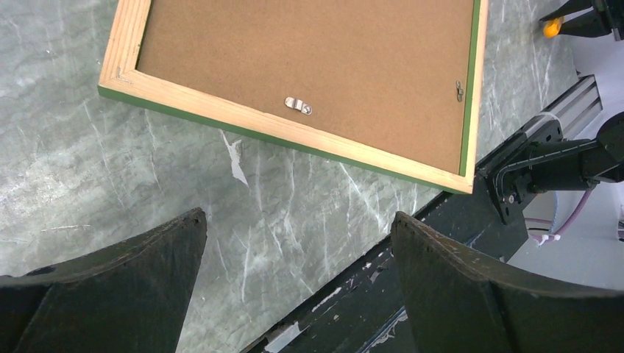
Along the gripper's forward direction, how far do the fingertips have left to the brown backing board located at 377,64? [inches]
7.0 in
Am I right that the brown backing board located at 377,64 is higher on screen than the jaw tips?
yes
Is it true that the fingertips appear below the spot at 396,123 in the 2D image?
yes
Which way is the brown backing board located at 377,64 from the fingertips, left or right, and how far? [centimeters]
6.4 cm right
